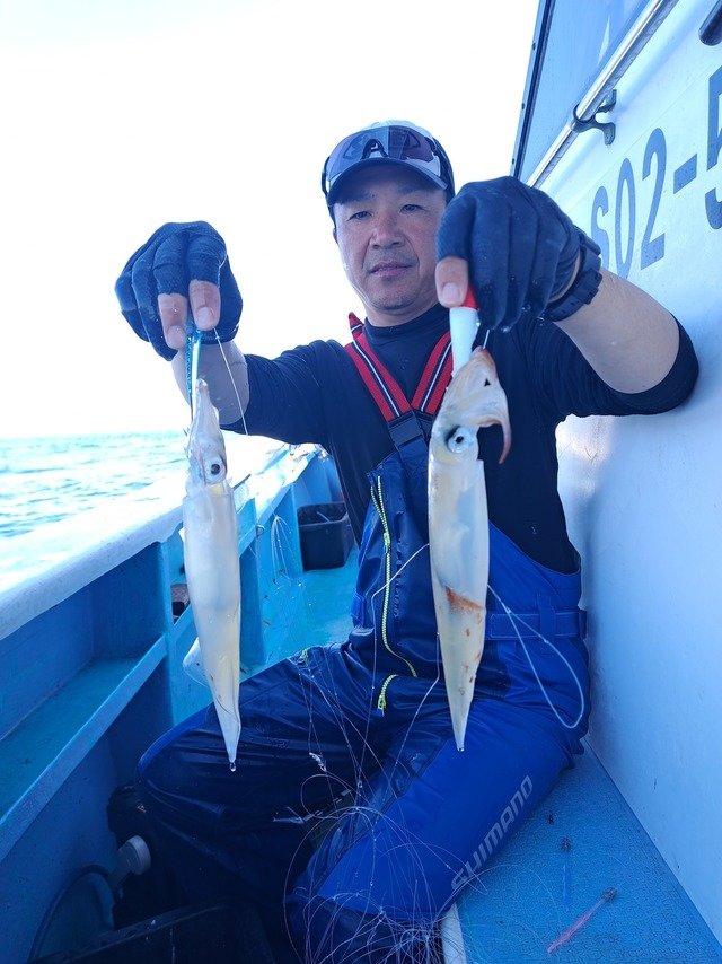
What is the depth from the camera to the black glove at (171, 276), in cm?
50.5
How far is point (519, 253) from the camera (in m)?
0.421
